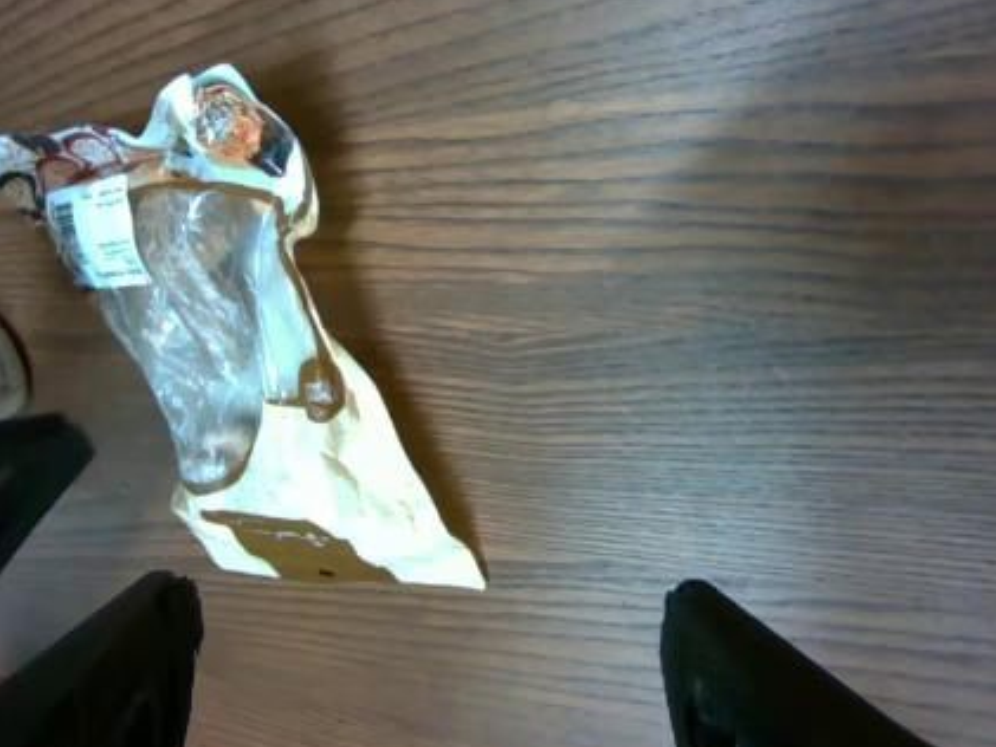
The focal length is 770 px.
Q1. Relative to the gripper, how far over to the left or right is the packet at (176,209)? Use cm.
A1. 9 cm left

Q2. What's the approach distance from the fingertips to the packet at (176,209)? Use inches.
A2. 7 in

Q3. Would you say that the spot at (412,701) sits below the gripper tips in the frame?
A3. yes

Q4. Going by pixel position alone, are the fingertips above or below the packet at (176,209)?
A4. below

